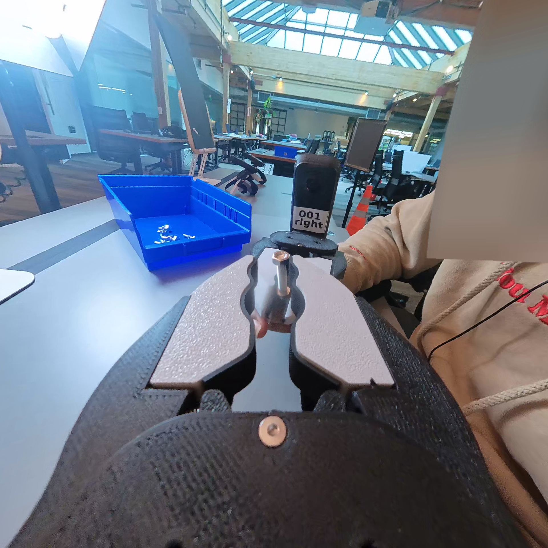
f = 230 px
| Distance (the blue bin seen at (177, 219), the surface at (251, 197)) | 538 mm. |
| dist the surface at (72, 253) to the surface at (312, 164) | 443 mm. |
| farther from viewpoint the surface at (2, 187) vs the blue bin seen at (177, 219) | The surface at (2, 187). |
